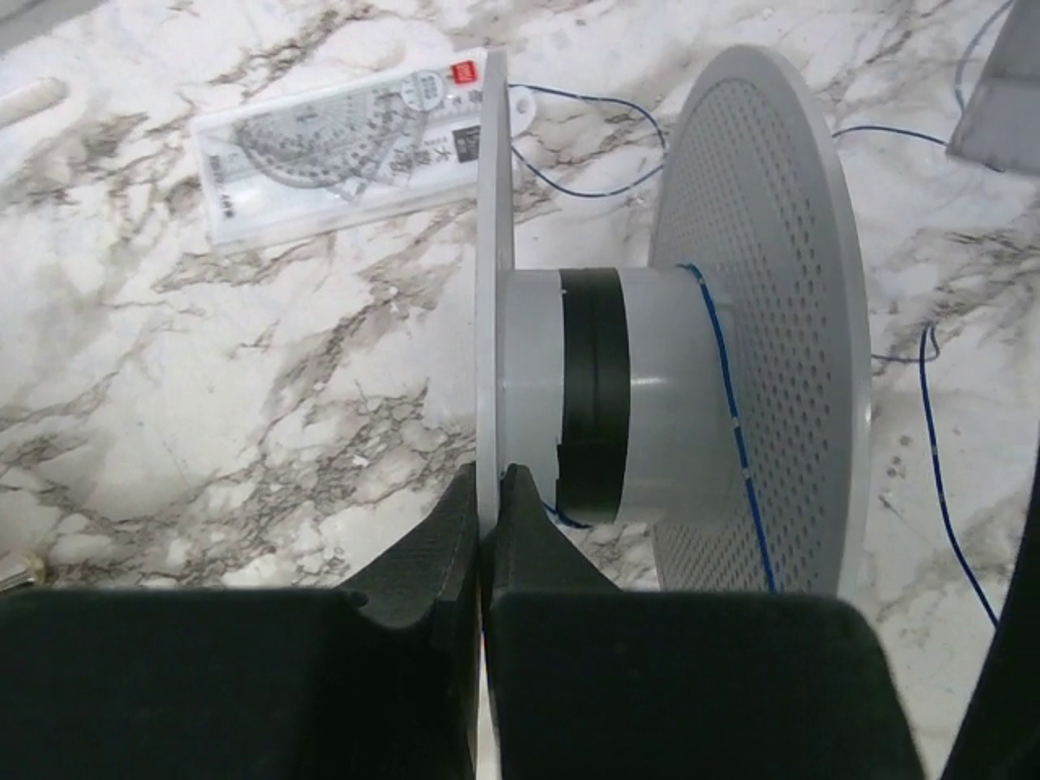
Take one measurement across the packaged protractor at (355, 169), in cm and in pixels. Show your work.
True size: about 8.0 cm
Endpoints: (335, 88), (368, 222)
Size in pixels = sqrt((368 - 335)^2 + (222 - 88)^2) = 138 px
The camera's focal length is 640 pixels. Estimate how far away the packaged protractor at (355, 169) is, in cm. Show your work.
Depth = focal length * true size / size in pixels = 640 * 8.0 / 138 = 37.1 cm
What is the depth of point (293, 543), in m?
0.349
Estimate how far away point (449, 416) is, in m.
0.351
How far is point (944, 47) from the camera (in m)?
0.357
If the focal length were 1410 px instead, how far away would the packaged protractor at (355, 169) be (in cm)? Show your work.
Depth = focal length * true size / size in pixels = 1410 * 8.0 / 138 = 81.7 cm
